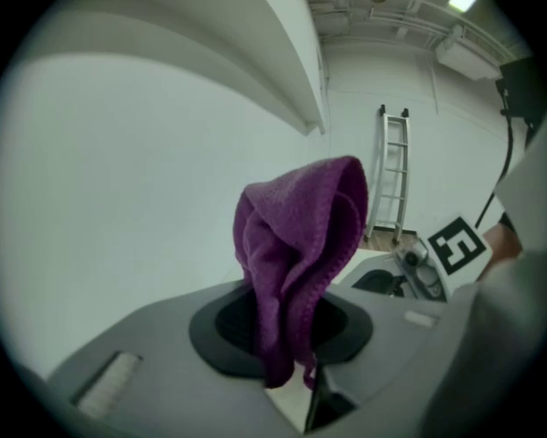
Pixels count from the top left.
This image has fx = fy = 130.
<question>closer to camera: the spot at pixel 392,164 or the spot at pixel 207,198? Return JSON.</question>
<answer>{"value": "spot at pixel 207,198"}</answer>
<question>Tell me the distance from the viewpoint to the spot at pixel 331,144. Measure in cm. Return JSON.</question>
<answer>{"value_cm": 130.4}</answer>
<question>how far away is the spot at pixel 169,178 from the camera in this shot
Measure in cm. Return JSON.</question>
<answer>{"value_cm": 17.6}</answer>
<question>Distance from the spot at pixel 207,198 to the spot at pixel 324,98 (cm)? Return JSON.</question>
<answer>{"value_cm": 178.1}</answer>
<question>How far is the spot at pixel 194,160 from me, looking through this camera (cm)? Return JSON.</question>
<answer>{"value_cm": 21.0}</answer>
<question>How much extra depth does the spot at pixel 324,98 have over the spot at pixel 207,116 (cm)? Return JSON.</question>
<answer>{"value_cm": 94.7}</answer>
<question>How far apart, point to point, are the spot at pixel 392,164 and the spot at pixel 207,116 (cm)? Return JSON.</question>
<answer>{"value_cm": 194.5}</answer>
